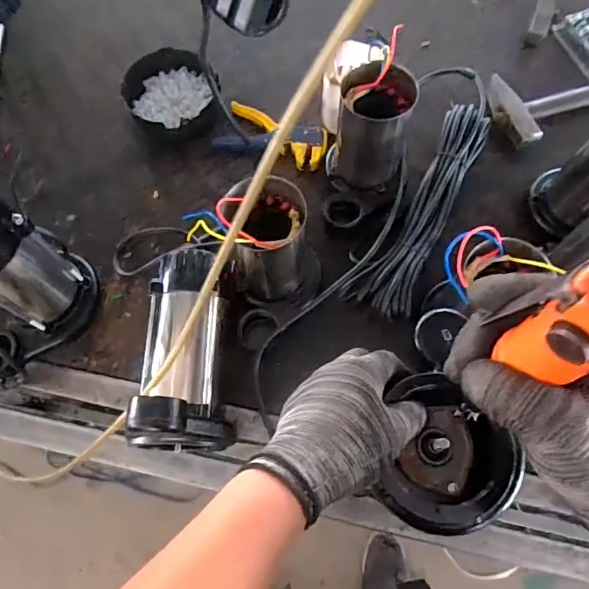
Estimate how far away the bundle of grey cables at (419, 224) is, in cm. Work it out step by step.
Edge pixels: (488, 117), (372, 308)
Actual span ≈ 31.2 cm
Span in the image = √((488 − 372)² + (308 − 117)²) = 223 px
Focal length ≈ 480 px
Depth = focal length × actual span ÷ span in the image = 480 × 31.2 ÷ 223 = 67.2 cm
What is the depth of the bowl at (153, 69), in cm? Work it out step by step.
Edge pixels: (153, 51), (186, 141)
Actual span ≈ 14.9 cm
Span in the image = √((186 − 153)² + (141 − 51)²) = 96 px
Depth = focal length × actual span ÷ span in the image = 480 × 14.9 ÷ 96 = 74.5 cm
